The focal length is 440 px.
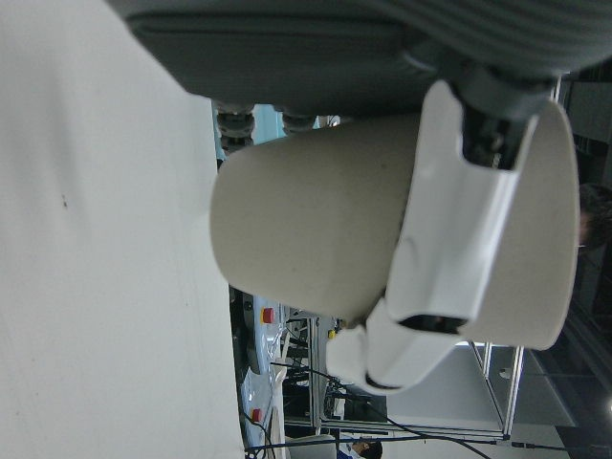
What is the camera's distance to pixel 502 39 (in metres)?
0.06

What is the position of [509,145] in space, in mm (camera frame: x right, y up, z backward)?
(33, 14, -73)

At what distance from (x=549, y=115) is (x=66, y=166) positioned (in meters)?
0.32

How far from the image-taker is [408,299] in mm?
88

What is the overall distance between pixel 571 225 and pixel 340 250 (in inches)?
1.97

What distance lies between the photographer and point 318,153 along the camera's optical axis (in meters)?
0.11

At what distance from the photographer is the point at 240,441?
0.78m

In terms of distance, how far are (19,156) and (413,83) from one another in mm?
274

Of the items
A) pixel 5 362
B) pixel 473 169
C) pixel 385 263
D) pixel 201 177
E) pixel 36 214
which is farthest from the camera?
pixel 201 177

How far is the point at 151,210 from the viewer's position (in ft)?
1.44

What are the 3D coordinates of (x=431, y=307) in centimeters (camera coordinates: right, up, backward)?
(2.4, -1.5, -8.4)

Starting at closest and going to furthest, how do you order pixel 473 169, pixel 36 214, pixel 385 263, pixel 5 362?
pixel 473 169 < pixel 385 263 < pixel 5 362 < pixel 36 214

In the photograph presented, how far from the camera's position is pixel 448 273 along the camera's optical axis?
82 mm

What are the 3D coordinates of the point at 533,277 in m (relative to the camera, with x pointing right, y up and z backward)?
(0.049, -0.011, -0.096)

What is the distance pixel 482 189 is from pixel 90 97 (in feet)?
1.13

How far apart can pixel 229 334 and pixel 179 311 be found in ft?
0.68

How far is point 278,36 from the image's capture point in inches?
2.97

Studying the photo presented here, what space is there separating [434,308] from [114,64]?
0.38m

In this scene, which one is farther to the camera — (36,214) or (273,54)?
(36,214)

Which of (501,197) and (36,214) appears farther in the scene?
(36,214)

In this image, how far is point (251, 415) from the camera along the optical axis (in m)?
0.86

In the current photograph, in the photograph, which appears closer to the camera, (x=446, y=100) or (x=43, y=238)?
(x=446, y=100)

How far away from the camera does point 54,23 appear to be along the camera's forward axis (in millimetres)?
302
